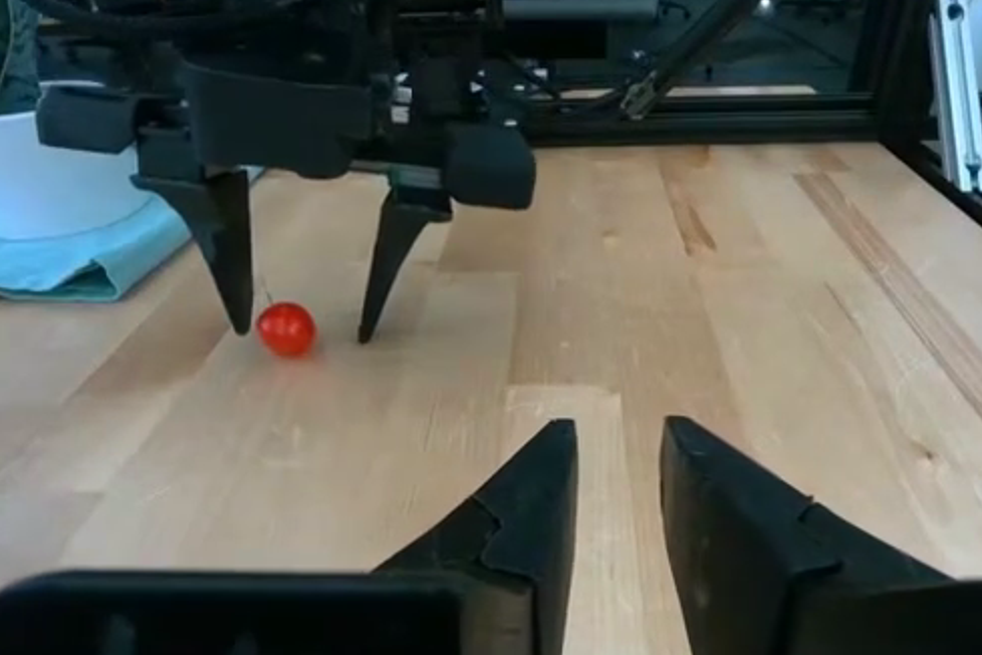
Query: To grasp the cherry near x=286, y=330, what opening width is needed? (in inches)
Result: 1.0 inches.
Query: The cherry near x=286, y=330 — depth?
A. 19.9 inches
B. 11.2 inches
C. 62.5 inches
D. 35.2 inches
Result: B
